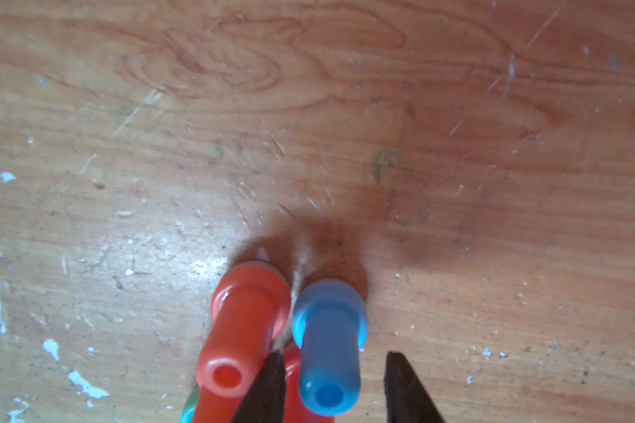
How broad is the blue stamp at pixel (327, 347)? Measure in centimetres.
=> 1.9 cm
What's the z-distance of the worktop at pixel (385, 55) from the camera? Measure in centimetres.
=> 9.7 cm
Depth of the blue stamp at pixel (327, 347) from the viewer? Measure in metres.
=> 0.094 m
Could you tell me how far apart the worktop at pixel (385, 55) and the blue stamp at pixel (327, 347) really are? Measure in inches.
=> 3.2 in
